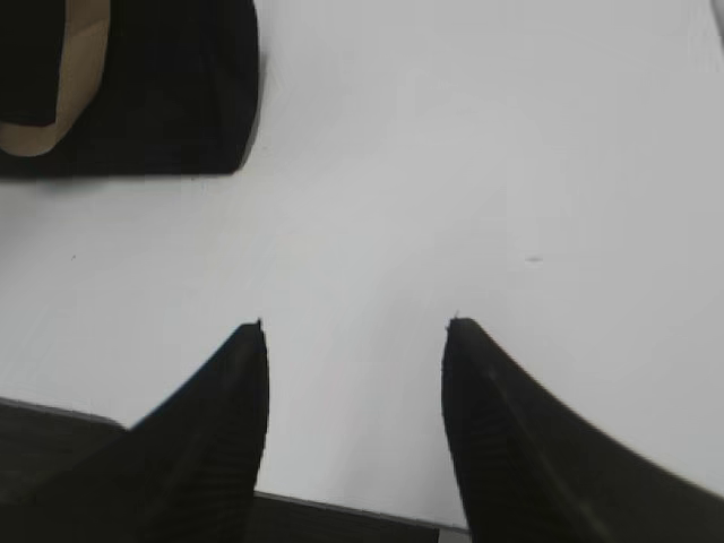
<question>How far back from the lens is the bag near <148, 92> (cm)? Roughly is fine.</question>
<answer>36</answer>
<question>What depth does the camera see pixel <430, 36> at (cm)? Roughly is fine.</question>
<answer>49</answer>
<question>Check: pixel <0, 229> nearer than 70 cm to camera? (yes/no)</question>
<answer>Yes</answer>
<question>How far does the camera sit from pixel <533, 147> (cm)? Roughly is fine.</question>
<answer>42</answer>
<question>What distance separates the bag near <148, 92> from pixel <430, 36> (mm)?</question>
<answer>251</answer>
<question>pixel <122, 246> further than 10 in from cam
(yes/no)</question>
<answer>Yes</answer>
